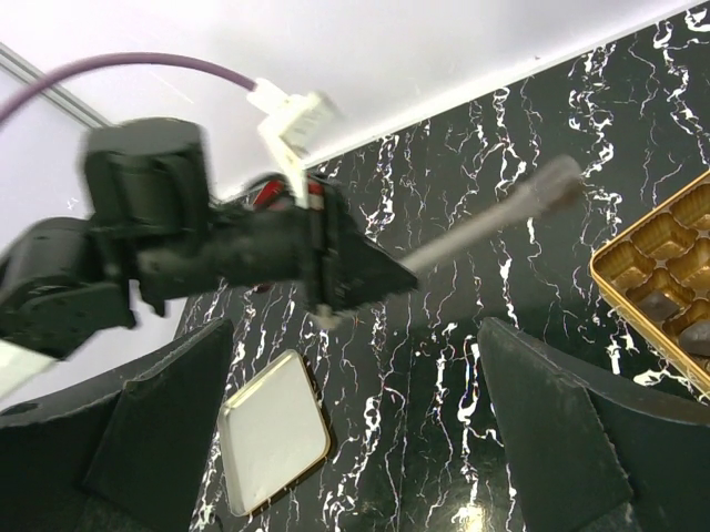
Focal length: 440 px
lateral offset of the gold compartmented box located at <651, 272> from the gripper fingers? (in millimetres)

Right: 287 mm.

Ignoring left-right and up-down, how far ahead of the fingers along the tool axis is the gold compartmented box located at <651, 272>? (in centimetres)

About 18.6 cm.

